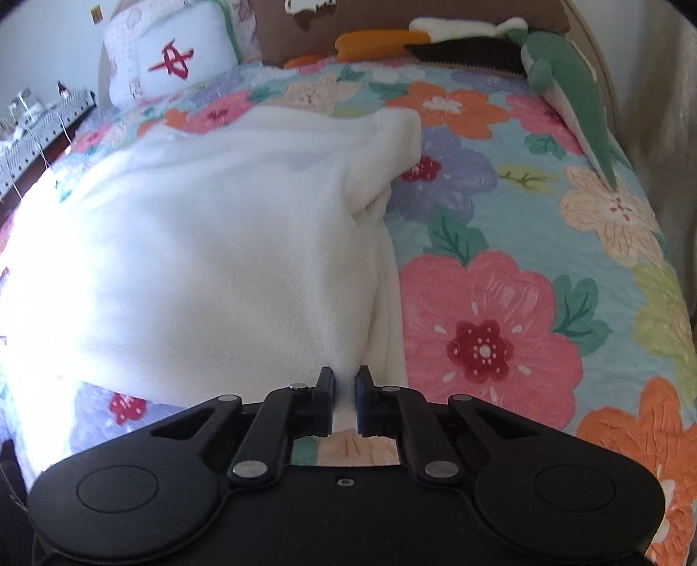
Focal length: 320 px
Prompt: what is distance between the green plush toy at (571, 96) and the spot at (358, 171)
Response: 13.9 inches

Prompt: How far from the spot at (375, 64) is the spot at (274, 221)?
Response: 18.8 inches

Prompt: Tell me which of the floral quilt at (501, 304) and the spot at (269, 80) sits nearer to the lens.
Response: the floral quilt at (501, 304)

